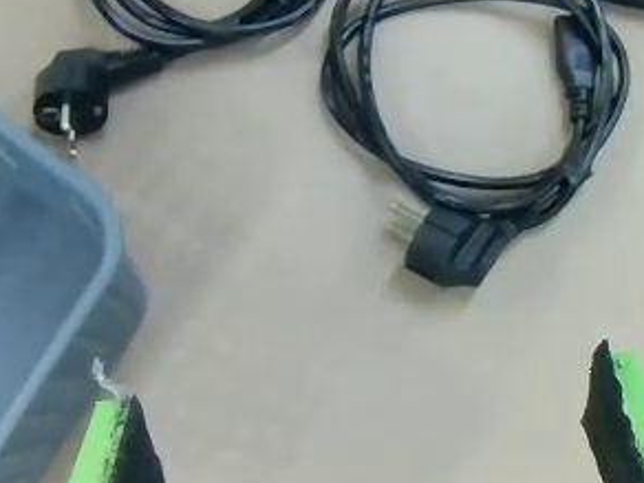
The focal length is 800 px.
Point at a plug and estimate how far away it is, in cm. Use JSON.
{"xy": [455, 248], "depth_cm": 36.2}
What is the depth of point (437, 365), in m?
0.378
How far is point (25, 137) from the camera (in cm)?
25.3
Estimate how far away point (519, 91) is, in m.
0.419
